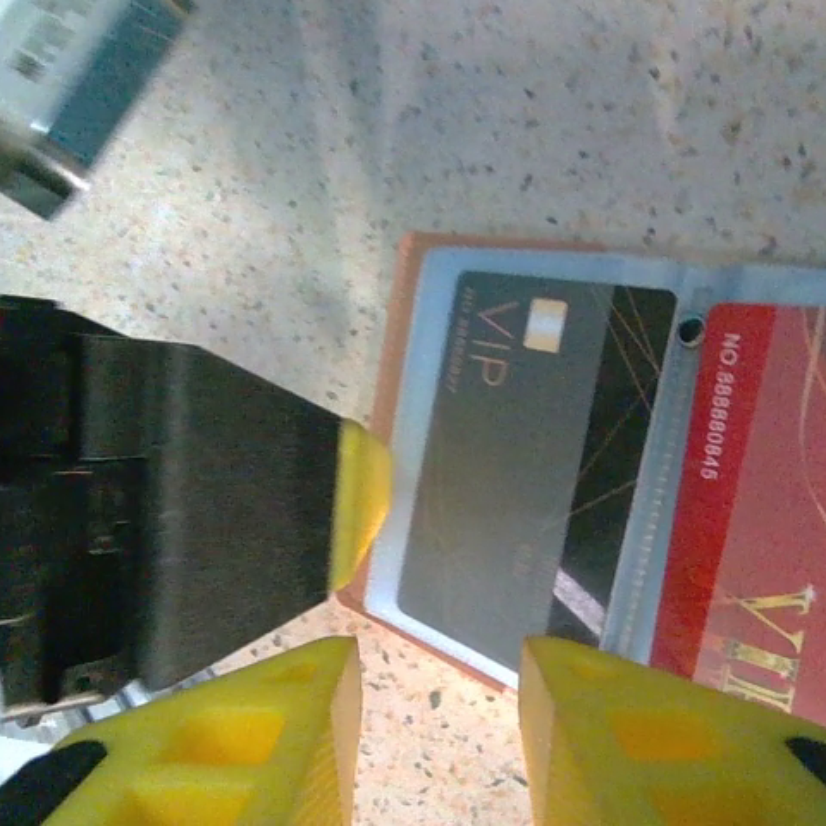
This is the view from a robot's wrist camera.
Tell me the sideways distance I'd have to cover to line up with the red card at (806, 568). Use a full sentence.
To line the gripper up with the red card at (806, 568), it needs to move 6.3 cm right.

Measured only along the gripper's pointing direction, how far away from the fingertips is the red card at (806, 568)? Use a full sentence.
Ignoring sideways offset, the red card at (806, 568) is ahead of the fingertips along the gripper's axis by 2.4 cm.

